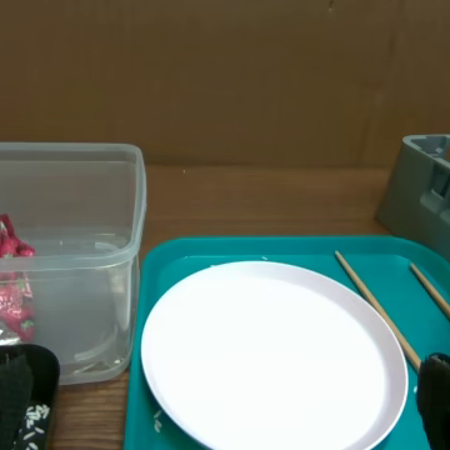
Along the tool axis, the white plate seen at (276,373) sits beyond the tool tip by 14 centimeters.
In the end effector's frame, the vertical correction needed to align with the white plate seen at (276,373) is 15 centimeters down.
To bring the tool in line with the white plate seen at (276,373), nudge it right.
